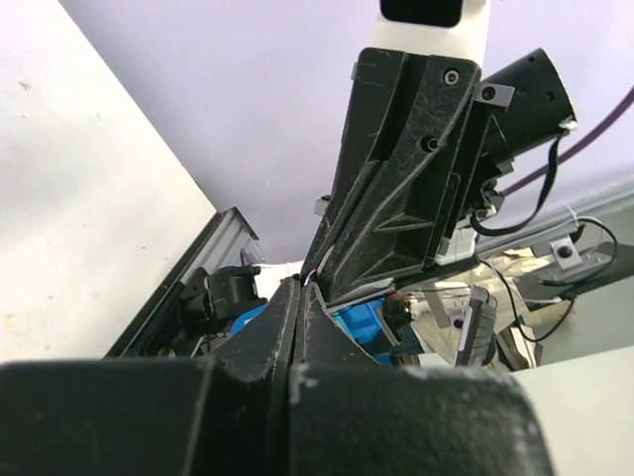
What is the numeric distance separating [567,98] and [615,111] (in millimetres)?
533

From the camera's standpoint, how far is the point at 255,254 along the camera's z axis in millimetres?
853

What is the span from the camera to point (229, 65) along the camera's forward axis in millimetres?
686

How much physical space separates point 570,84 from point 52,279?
790 millimetres

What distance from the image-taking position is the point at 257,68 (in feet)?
2.236

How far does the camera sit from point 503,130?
242 mm

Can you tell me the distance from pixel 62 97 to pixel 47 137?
85 millimetres

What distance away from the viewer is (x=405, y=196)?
0.194 m

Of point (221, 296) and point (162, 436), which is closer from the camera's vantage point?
point (162, 436)

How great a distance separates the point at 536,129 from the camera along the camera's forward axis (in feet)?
0.780

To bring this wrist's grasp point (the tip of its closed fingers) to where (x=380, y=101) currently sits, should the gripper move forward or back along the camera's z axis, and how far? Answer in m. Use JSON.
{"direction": "forward", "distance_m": 0.028}

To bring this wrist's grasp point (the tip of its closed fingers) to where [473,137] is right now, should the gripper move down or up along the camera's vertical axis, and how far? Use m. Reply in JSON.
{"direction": "up", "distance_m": 0.069}

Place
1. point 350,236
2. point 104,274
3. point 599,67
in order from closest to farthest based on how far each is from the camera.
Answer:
1. point 350,236
2. point 104,274
3. point 599,67

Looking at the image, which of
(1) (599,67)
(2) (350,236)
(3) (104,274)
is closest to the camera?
(2) (350,236)

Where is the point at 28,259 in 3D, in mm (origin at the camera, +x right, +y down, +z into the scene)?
(-324, 19, 435)

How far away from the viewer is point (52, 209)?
0.481 metres

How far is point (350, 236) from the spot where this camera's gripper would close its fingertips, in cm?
2.7

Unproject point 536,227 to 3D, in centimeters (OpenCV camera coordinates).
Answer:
(41.5, -2.8, 72.3)

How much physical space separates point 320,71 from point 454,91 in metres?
0.553

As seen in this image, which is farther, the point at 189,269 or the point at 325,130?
the point at 325,130

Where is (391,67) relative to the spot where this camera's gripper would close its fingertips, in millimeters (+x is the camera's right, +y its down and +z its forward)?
(40, -97, 29)

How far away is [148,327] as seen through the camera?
0.537 metres

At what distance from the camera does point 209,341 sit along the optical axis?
24.48 inches

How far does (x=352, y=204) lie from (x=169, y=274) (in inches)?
20.42

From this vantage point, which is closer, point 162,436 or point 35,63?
point 162,436

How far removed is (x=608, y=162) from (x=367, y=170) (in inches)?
27.51

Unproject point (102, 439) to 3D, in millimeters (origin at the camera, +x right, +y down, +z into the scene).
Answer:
(-16, 15, 30)
